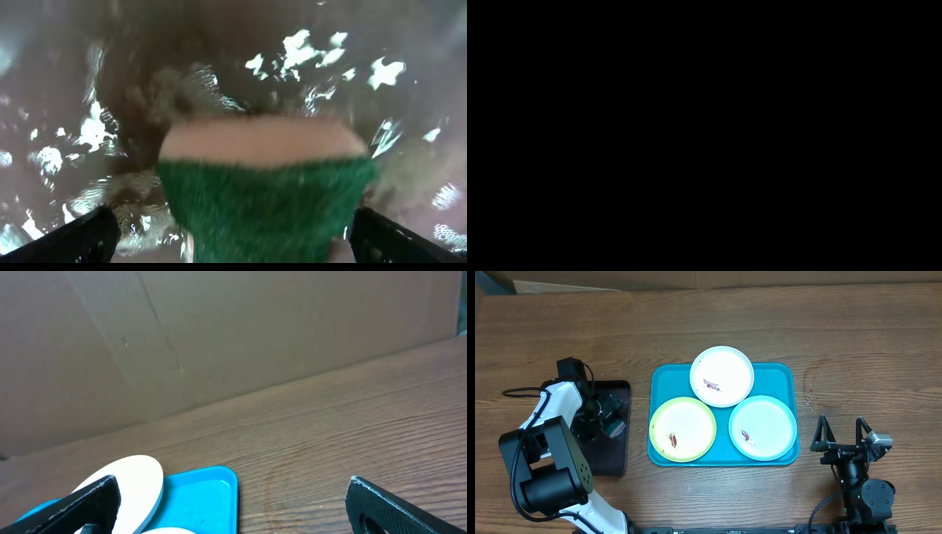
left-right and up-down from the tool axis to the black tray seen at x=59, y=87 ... 2.1 inches left, 2.1 inches up
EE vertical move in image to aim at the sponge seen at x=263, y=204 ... up
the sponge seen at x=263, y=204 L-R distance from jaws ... 0.4 inches right
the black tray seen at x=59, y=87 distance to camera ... 2.8 inches
